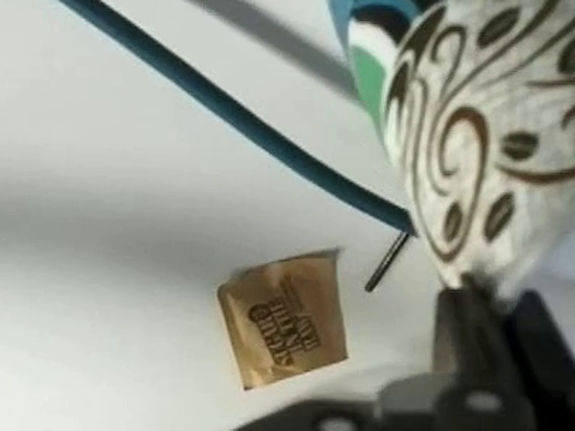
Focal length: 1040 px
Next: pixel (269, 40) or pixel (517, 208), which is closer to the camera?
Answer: Pixel (517, 208) is nearer the lens.
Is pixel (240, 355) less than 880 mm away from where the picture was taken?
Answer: yes
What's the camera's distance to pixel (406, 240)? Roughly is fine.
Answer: The camera is 437 mm from pixel (406, 240).
